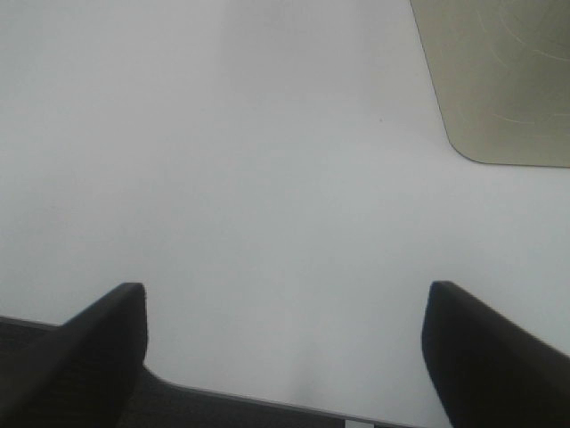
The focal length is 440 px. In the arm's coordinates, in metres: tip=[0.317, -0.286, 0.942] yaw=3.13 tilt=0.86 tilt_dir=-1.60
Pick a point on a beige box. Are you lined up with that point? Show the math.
Beige box: at (508, 80)
Going straight down, the gripper lands at: (271, 391)
Error right in the picture ≈ 0.177 m
Error up in the picture ≈ 0.212 m
Picture right, in the arm's axes = (cos(yaw), sin(yaw)) = (cos(3.13), sin(3.13)) = (-1.000, 0.012)
Picture up, in the arm's axes = (-sin(yaw), cos(yaw)) = (-0.012, -1.000)
Move = error right × picture right + error up × picture up = 0.177 × (-1.000, 0.012) + 0.212 × (-0.012, -1.000) = (-0.180, -0.210) m
Goal = tip + move = (0.317, -0.286) + (-0.180, -0.210) = (0.137, -0.496) m
Length of the move = √((-0.180)² + (-0.210)²) = 0.277 m
Lined up (within 0.02 m)? 0.277 ≥ 0.02, so no
